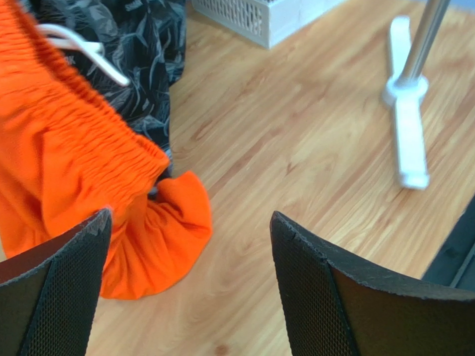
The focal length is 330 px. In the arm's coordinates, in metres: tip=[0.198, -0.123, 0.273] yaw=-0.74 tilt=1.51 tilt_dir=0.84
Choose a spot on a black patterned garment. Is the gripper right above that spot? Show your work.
Black patterned garment: pixel (135, 24)
Going straight down, the gripper lands at: (237, 336)
Error right in the image ≈ -0.098 m
Error up in the image ≈ 0.361 m
Image right, in the arm's axes = (cos(yaw), sin(yaw)) = (cos(-0.74), sin(-0.74)) = (0.738, -0.674)
Image up, in the arm's axes = (-sin(yaw), cos(yaw)) = (0.674, 0.738)
Move = error right * image right + error up * image up = -0.098 * (0.738, -0.674) + 0.361 * (0.674, 0.738) = (0.171, 0.332) m
New position = tip + move = (0.198, -0.123) + (0.171, 0.332) = (0.369, 0.209) m
Distance to move = sqrt(0.171^2 + 0.332^2) = 0.373 m
Lined up (within 0.02 m)? 0.373 >= 0.02, so no
